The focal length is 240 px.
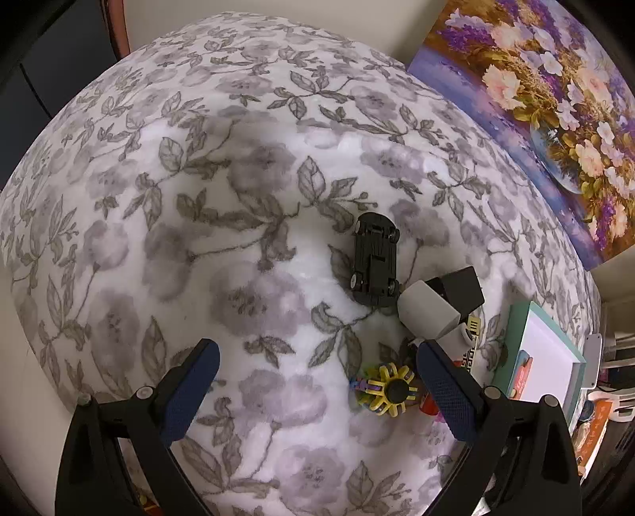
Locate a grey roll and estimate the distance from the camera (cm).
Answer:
[429, 314], 14.8 cm

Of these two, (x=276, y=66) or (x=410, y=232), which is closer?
(x=410, y=232)

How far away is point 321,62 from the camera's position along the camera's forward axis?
0.26m

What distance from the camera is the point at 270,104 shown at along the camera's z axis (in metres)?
0.22

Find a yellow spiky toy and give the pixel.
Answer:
(391, 391)

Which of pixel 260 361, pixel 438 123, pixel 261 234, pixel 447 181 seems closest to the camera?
pixel 260 361

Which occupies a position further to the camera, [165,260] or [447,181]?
[447,181]

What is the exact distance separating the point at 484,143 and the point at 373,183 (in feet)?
0.84

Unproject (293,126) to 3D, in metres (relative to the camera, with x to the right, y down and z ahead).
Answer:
(-0.022, -0.141, 0.203)

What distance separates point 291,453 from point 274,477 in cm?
2.9

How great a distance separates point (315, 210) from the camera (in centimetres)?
19.8

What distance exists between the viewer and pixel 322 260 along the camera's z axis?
0.623ft

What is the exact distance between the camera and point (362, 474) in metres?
0.15

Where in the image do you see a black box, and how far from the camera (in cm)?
(462, 286), 17.8 cm

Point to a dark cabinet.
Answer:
(52,52)

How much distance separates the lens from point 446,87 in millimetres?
280

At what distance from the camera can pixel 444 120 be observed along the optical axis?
10.70 inches

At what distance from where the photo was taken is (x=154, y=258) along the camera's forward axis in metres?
0.17

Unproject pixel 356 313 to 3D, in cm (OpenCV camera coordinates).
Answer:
(3.1, 3.1, 18.5)

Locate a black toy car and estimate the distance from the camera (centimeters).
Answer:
[375, 260], 17.1 centimeters

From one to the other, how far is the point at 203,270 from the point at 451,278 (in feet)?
0.64

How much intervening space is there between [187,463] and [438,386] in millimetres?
194
